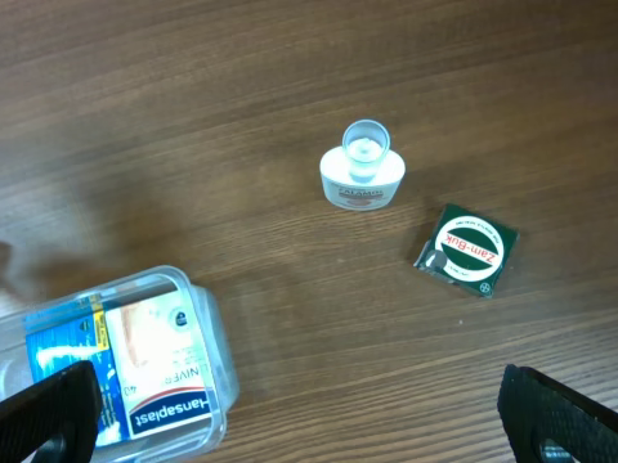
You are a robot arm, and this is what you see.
Is pixel (x=419, y=242) less than 10 inches away from where the picture was taken? (Y/N) Answer: N
Next, the distance between pixel (x=63, y=279) and pixel (x=101, y=171). Answer: 4.5 inches
What distance separates pixel (x=318, y=266) from the camera? Answer: 15.5 inches
Estimate depth: pixel (x=63, y=279). Answer: 16.2 inches
Tell me the distance between the camera and pixel (x=170, y=311). Answer: 13.9 inches
Say whether pixel (x=305, y=237) is located less than 10 inches from the camera that shot this. (Y/N) Answer: N
how far is pixel (x=318, y=266) from pixel (x=170, y=311) in real life Answer: 5.4 inches
How far back from the lens is pixel (x=101, y=171)? Answer: 16.9 inches
